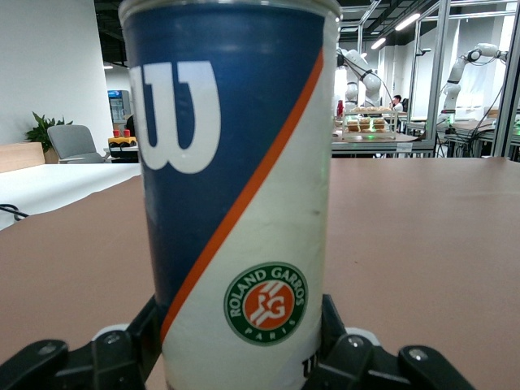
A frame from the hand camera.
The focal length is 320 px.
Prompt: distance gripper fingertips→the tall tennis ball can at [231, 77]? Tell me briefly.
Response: 12.4 cm away.

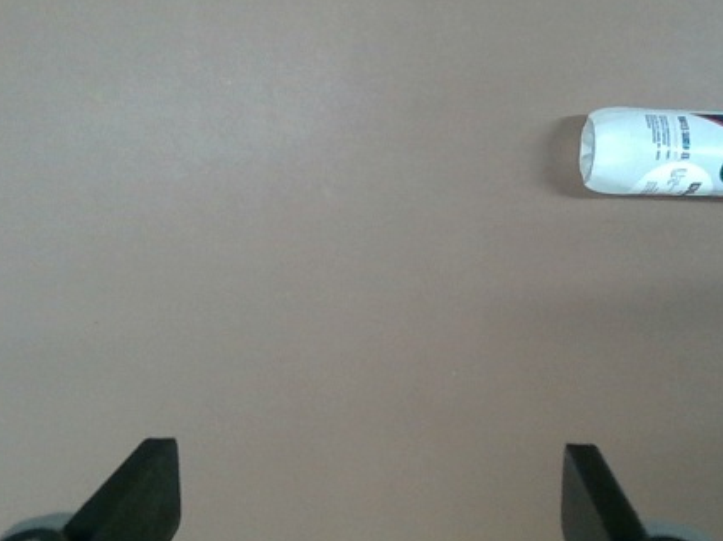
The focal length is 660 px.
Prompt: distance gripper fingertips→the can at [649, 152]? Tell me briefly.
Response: 44.7 cm away.

